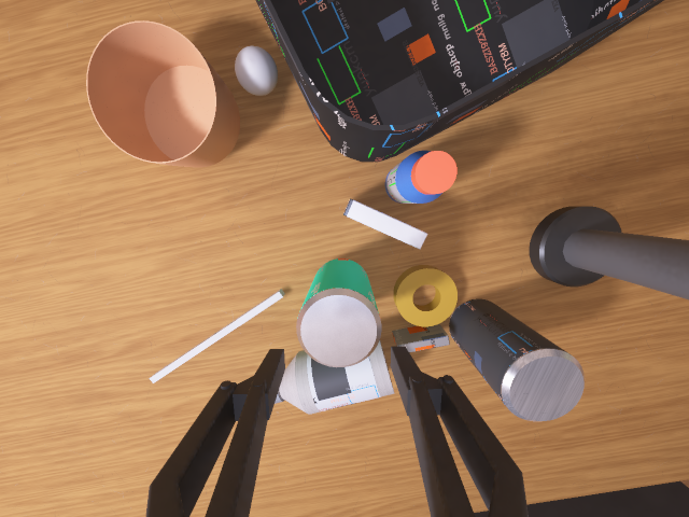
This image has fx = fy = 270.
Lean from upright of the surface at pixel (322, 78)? 90 deg.
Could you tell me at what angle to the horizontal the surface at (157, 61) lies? 85 deg.
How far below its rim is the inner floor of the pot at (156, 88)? 5.9 centimeters.
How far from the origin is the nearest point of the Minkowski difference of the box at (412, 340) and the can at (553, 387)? 1.1 centimeters.
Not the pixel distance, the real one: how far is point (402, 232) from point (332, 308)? 10.0 centimeters.
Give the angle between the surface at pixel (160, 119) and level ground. 0 deg.
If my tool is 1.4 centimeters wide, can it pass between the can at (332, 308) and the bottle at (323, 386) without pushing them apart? Yes.
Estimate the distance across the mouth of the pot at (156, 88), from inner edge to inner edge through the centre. 10.6 centimeters.
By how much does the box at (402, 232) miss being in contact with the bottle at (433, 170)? 1.9 centimeters.
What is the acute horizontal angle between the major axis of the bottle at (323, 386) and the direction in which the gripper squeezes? 16 deg.
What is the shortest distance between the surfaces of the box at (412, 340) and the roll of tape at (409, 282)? 0.5 centimeters.
